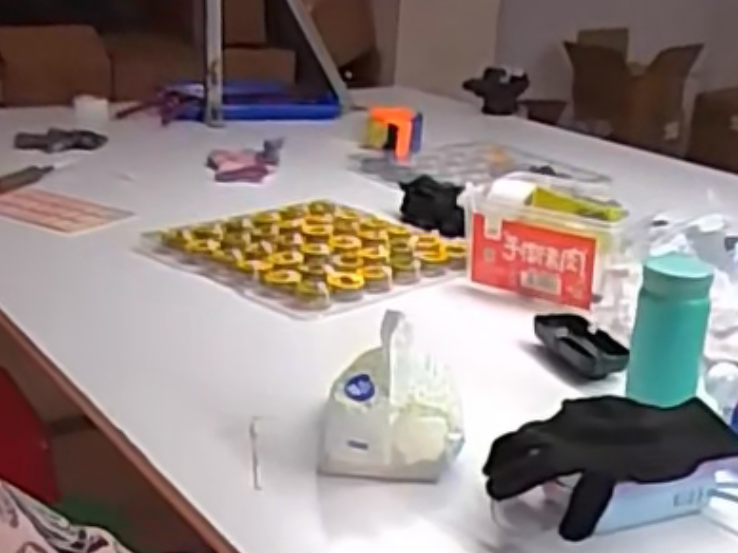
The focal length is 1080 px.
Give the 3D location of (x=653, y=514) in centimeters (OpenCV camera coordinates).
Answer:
(19.5, 16.3, 73.8)

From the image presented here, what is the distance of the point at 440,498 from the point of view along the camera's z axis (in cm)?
76.5

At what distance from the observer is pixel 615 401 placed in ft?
2.532

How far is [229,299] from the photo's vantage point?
1144 mm

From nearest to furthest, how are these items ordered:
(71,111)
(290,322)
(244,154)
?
(290,322)
(244,154)
(71,111)

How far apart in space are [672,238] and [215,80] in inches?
46.80

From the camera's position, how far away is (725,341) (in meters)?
1.000

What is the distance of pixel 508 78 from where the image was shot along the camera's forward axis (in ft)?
7.393

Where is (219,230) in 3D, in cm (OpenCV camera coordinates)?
(-17.1, -5.2, 124.4)

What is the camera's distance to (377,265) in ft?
3.914

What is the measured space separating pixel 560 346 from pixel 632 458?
307 mm

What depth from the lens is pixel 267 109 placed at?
2.083 m

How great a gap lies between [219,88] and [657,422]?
1.424m

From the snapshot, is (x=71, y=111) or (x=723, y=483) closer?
(x=723, y=483)

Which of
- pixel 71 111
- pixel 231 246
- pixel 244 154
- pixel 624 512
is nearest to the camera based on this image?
pixel 624 512

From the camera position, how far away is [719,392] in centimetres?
87.4

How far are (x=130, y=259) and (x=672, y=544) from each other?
73.1cm

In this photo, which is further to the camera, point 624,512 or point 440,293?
point 440,293

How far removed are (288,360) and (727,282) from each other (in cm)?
43.2

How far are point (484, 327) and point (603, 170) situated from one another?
89.6 cm

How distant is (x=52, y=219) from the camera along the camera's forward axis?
136.7 cm

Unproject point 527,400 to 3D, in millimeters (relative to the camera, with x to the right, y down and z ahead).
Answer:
(139, 108, 946)
